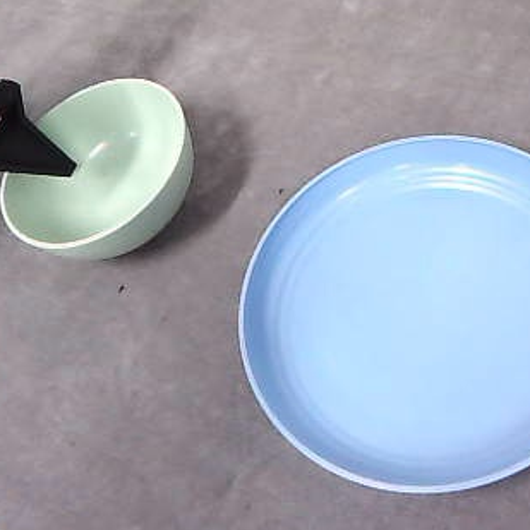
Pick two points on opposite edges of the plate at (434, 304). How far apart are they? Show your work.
Actual span ≈ 19.7 cm
Edges: (334, 472), (525, 151)
Apparent span = √((525 - 334)² + (472 - 151)²) = 374 px
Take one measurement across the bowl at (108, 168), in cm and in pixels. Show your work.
Actual span ≈ 13.6 cm
Edges: (54, 253), (157, 85)
Apparent span = √((157 - 54)² + (253 - 85)²) = 197 px
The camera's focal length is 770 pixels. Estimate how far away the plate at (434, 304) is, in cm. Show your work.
Distance from the camera = focal length · actual span / apparent span = 770 · 19.7 / 374 = 40.6 cm
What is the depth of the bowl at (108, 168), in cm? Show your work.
Distance from the camera = focal length · actual span / apparent span = 770 · 13.6 / 197 = 53.2 cm
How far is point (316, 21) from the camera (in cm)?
58.8
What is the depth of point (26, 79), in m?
0.677
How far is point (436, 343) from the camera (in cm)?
40.3
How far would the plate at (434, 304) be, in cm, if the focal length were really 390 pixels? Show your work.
Distance from the camera = focal length · actual span / apparent span = 390 · 19.7 / 374 = 20.5 cm
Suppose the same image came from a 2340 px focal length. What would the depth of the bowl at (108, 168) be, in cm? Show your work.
Distance from the camera = focal length · actual span / apparent span = 2340 · 13.6 / 197 = 161.5 cm
